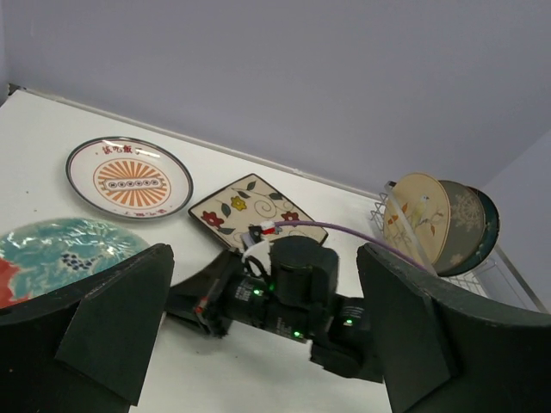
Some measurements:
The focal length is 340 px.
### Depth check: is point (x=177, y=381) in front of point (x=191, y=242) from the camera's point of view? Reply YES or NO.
YES

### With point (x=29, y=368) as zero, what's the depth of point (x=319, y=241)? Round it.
0.60m

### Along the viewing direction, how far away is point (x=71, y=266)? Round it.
0.42m

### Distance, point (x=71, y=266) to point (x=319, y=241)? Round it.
0.42m

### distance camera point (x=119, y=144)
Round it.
0.61m

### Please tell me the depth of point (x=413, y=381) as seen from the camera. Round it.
0.09m

